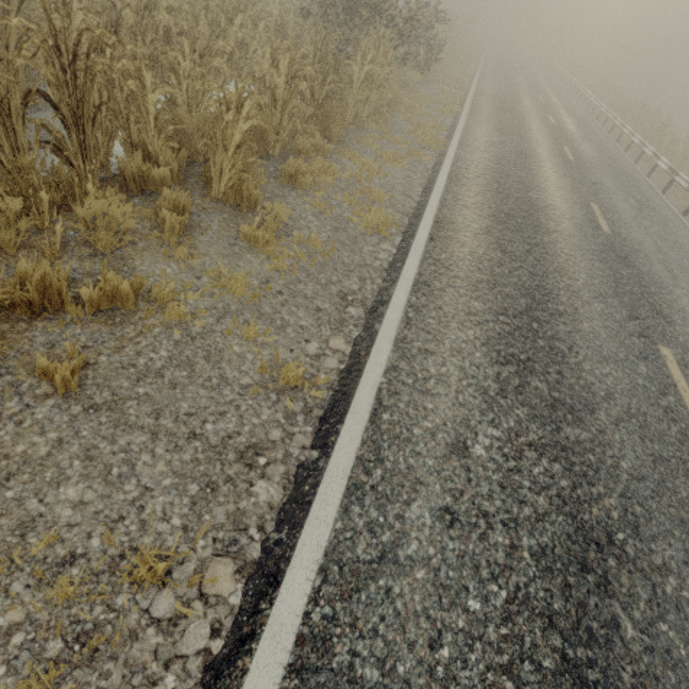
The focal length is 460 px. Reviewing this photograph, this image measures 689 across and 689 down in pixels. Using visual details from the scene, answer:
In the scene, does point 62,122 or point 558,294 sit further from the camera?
point 558,294

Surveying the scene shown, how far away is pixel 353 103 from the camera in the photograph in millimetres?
9820

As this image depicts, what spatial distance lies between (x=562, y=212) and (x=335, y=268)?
639 centimetres

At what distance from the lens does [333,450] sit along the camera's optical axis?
3.54 meters

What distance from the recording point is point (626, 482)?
414 cm

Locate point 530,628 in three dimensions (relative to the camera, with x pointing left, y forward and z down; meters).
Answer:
(-1.14, 2.98, 1.72)

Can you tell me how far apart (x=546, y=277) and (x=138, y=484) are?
6.05 meters

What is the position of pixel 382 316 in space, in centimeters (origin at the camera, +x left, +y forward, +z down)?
(-42, 498, -32)

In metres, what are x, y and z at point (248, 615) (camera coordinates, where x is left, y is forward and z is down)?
(0.52, 2.67, 1.46)

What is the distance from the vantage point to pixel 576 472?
4.06 m

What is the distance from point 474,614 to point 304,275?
3.59 m

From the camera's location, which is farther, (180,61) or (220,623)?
(180,61)

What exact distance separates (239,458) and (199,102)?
20.8 feet

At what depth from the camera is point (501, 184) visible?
968cm

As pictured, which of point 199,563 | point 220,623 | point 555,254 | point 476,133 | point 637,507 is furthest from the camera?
point 476,133

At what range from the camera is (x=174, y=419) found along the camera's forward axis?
346 cm

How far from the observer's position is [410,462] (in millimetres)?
3637

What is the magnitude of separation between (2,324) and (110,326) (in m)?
0.73

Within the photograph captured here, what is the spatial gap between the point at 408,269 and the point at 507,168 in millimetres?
6707

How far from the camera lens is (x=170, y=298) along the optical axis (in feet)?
13.9

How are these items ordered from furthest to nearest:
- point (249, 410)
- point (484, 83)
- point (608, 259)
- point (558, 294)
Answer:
point (484, 83), point (608, 259), point (558, 294), point (249, 410)

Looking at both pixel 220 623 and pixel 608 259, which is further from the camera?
pixel 608 259
